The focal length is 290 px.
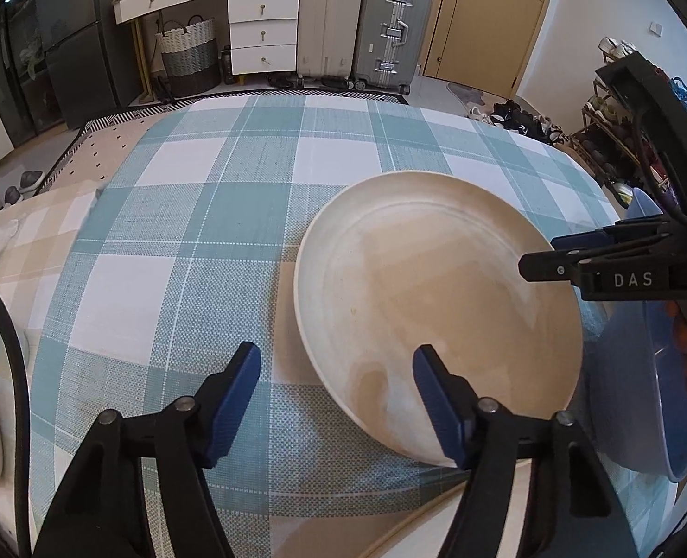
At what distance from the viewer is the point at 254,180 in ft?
0.668

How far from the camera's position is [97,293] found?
13.8 cm

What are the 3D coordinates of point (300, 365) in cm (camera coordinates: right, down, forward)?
(-2.2, 4.4, 13.9)

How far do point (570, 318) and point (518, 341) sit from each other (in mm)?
46

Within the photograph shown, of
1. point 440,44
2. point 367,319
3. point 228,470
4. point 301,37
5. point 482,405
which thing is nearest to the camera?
point 482,405

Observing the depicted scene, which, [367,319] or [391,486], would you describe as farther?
[367,319]

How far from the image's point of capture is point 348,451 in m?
0.120

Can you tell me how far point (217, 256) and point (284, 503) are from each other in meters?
0.145

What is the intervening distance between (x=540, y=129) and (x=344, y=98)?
168.0cm

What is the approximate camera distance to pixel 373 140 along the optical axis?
253mm

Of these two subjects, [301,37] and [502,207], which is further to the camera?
[301,37]

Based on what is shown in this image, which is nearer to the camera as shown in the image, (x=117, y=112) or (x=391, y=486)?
(x=391, y=486)

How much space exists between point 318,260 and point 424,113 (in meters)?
0.274

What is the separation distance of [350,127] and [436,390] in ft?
0.851

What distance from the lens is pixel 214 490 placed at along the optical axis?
0.097m

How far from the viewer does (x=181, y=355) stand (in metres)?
0.130

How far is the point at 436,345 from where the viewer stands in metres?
0.155

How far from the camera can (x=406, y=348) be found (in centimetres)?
15.2

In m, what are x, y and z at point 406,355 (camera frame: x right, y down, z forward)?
(0.034, 0.042, 0.149)

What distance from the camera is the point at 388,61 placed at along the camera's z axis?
3.892 feet

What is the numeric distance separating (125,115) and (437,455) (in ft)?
6.180

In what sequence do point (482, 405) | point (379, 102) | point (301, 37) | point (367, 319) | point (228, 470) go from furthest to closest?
point (301, 37) → point (379, 102) → point (367, 319) → point (228, 470) → point (482, 405)

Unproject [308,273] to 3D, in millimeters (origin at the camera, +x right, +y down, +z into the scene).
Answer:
(-18, -3, 146)
